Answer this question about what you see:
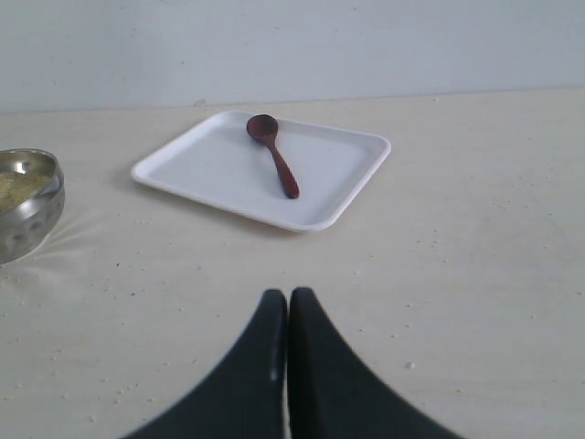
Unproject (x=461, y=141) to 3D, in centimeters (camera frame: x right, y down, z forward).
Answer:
(20.1, -7.0, 53.5)

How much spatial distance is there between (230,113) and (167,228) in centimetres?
24.0

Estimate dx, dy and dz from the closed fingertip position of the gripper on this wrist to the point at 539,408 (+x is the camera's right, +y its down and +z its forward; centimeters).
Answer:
(14.9, 9.2, 15.1)

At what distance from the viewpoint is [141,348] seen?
0.330 m

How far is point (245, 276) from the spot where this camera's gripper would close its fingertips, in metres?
0.265

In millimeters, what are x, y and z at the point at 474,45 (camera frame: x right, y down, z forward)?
(245, -207, 605)

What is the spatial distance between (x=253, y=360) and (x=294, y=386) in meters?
0.020

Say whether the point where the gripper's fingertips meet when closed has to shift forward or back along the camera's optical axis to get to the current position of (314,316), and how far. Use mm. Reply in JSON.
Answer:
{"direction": "back", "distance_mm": 22}

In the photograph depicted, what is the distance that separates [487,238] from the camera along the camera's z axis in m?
0.394

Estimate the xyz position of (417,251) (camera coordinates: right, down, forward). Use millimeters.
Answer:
(109, 44, 387)

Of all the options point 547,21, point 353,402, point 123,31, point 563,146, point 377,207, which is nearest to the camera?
point 353,402

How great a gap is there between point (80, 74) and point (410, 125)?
484 mm

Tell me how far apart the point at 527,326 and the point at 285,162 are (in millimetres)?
301

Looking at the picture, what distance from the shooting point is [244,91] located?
0.671 meters

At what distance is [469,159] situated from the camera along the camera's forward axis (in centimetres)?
50.1

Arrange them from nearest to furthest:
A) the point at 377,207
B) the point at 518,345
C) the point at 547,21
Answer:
the point at 518,345 < the point at 377,207 < the point at 547,21

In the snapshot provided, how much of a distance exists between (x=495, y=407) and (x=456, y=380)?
1.01 inches

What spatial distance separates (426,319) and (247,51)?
45.4cm

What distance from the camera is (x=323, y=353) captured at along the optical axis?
84mm

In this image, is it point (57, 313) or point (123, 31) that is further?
point (123, 31)

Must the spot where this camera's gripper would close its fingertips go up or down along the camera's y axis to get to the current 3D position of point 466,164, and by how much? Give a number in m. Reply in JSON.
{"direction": "up", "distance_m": 0.071}

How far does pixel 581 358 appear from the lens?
0.296 meters

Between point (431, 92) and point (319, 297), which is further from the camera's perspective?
point (431, 92)

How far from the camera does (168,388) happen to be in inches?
11.89

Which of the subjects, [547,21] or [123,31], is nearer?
[547,21]

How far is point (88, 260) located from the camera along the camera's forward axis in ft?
1.362

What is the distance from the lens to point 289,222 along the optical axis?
1.378ft
